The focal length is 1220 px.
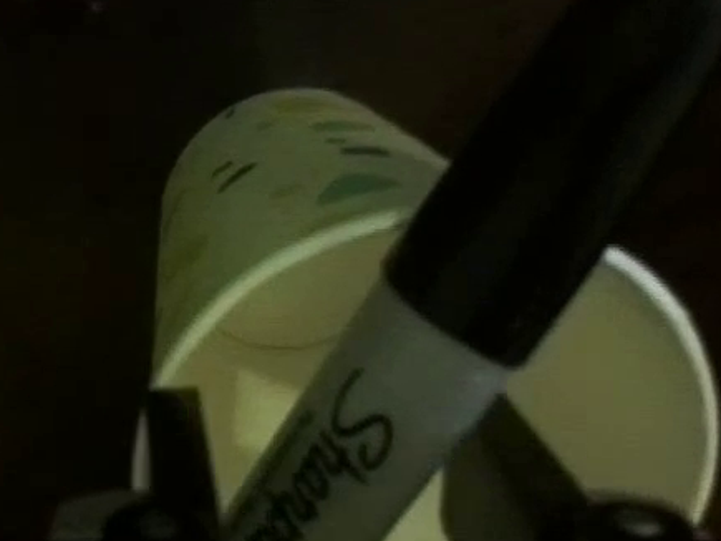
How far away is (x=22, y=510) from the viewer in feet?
0.982

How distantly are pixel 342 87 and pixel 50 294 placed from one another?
8.2 centimetres

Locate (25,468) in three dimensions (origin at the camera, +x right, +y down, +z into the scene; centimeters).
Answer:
(-8.4, 5.0, 29.6)

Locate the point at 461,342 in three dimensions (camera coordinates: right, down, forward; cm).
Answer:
(1.2, 0.9, 15.6)

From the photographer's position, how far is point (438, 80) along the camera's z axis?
0.919 feet

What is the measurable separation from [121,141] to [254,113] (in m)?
0.033

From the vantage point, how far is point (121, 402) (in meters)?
0.295

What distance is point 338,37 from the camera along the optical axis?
0.270m

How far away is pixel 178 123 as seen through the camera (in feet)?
0.884

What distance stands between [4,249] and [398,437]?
143mm

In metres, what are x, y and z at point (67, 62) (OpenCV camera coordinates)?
(-0.063, -0.045, 0.258)

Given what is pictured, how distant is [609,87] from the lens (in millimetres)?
150

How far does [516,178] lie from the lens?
153mm

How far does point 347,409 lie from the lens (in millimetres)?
161

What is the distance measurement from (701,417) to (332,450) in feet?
0.200

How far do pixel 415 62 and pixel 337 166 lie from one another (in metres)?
0.079

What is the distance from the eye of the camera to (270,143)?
228mm

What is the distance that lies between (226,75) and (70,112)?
0.115 feet
